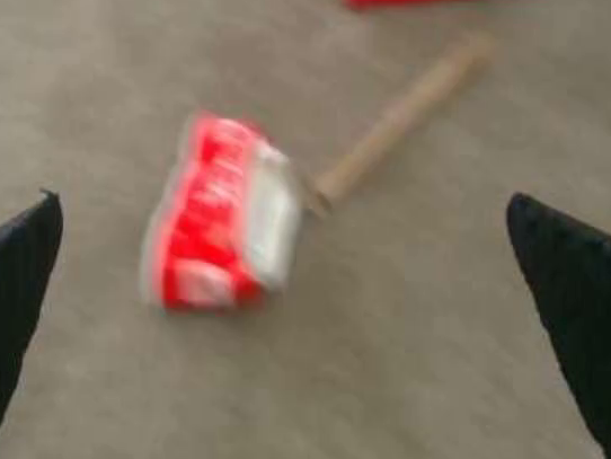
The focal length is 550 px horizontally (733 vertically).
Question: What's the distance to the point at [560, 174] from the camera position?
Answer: about 53.7 centimeters

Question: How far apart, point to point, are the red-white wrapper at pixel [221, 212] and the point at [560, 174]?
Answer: about 32.3 centimeters

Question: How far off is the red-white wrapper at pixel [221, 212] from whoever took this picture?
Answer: about 44.9 centimeters

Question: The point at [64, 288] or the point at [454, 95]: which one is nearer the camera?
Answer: the point at [64, 288]

